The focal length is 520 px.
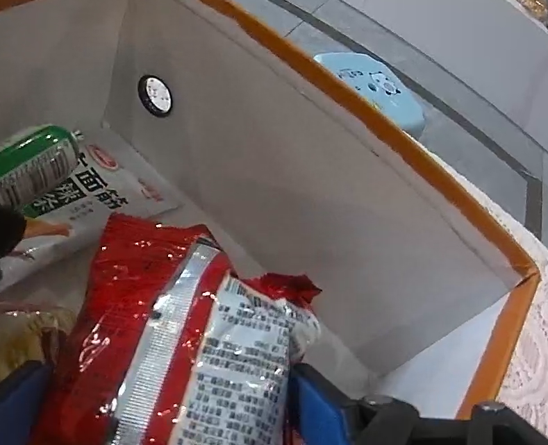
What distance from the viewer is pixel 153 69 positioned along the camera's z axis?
230 millimetres

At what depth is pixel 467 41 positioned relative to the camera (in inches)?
53.73

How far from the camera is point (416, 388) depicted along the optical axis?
0.19 meters

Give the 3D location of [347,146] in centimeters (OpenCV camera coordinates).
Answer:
(2.8, -2.8, 19.3)

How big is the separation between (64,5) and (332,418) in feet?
0.59

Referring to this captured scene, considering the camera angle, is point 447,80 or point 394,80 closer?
point 394,80

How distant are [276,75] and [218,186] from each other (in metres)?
0.07

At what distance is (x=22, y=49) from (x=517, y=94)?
4.879 ft

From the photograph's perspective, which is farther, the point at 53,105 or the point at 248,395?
the point at 53,105

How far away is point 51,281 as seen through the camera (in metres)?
0.20

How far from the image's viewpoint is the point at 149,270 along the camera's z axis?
13.8 centimetres

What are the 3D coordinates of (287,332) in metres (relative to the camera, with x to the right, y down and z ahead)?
(0.004, 0.028, 0.130)

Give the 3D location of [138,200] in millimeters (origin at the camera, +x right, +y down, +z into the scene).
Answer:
(-64, -11, 243)

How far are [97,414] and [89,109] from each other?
18.4 centimetres

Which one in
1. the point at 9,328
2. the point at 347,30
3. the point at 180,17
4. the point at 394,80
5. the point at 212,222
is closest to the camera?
the point at 9,328

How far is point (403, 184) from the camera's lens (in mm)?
186

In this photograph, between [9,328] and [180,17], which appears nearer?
[9,328]

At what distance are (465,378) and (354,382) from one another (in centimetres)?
9.6

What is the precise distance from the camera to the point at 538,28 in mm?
1241

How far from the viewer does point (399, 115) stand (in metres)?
0.90

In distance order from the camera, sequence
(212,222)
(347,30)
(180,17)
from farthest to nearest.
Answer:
(347,30) > (212,222) > (180,17)

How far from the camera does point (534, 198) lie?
1.25m
